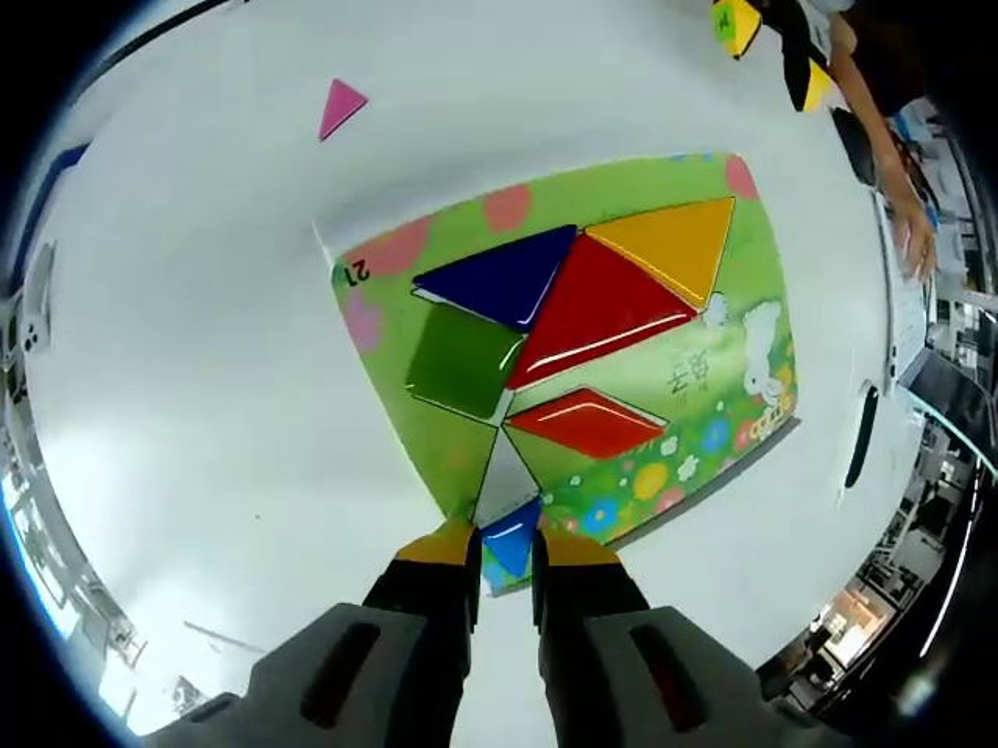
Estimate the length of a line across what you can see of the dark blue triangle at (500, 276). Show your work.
Actual size ≈ 3.1 cm
Opposite edges: (491, 247), (517, 331)
Apparent size = sqrt((517 - 491)^2 + (331 - 247)^2) = 88 px
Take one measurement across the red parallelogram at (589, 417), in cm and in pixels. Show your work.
Actual size ≈ 2.5 cm
Opposite edges: (576, 451), (599, 393)
Apparent size = sqrt((599 - 576)^2 + (451 - 393)^2) = 62 px
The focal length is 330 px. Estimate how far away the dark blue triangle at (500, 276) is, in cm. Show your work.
Depth = focal length * actual size / apparent size = 330 * 3.1 / 88 = 11.6 cm
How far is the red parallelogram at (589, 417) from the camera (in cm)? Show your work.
Depth = focal length * actual size / apparent size = 330 * 2.5 / 62 = 13.3 cm
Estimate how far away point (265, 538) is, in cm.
14.5
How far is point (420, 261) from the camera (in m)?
0.10
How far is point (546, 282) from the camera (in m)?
0.11
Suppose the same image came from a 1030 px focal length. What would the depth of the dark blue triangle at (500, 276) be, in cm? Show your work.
Depth = focal length * actual size / apparent size = 1030 * 3.1 / 88 = 36.3 cm
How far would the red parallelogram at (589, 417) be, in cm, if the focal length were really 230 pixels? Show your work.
Depth = focal length * actual size / apparent size = 230 * 2.5 / 62 = 9.3 cm
